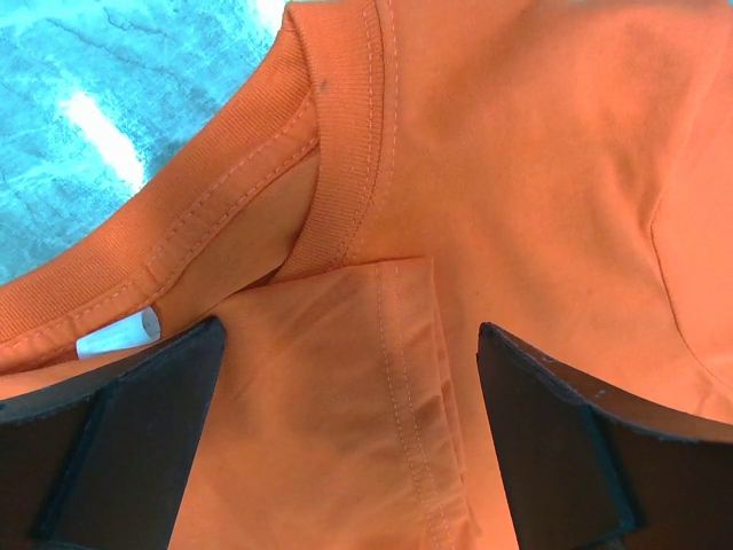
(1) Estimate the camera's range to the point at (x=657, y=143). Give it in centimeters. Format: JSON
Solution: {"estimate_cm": 15.8}
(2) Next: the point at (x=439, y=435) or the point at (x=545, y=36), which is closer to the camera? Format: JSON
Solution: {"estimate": "point at (x=545, y=36)"}
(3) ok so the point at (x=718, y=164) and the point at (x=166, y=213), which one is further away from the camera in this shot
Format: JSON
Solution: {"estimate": "point at (x=718, y=164)"}
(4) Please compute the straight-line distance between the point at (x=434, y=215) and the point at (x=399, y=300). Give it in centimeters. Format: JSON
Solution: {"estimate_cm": 3.1}
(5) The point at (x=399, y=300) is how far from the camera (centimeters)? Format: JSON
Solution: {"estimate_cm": 15.3}
